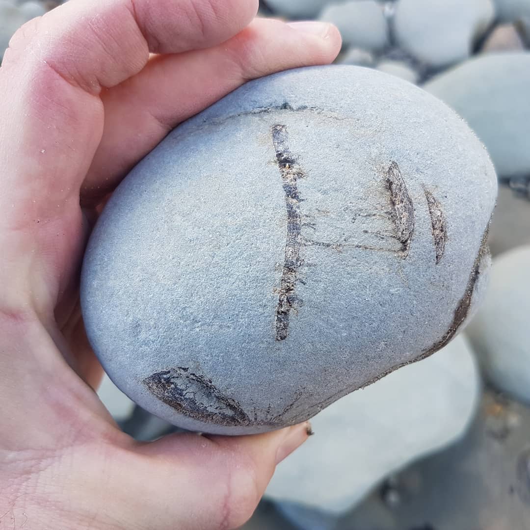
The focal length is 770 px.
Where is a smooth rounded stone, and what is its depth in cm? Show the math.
Pixel: (288, 250)
Edge pixels: (100, 358), (476, 139)
Apparent span = √((476 - 100)² + (358 - 139)²) = 435 px
True span ≈ 11.5 cm
Depth = focal length · true span / apparent span = 770 · 11.5 / 435 = 20.4 cm
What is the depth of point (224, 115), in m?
0.22
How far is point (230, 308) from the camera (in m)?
0.20
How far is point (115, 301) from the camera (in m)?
0.21
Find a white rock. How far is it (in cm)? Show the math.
Pixel: (381, 431)
Edge pixels: (274, 499), (476, 367)
Apparent span = √((476 - 274)² + (499 - 367)²) = 241 px
True span ≈ 10.1 cm
Depth = focal length · true span / apparent span = 770 · 10.1 / 241 = 32.3 cm
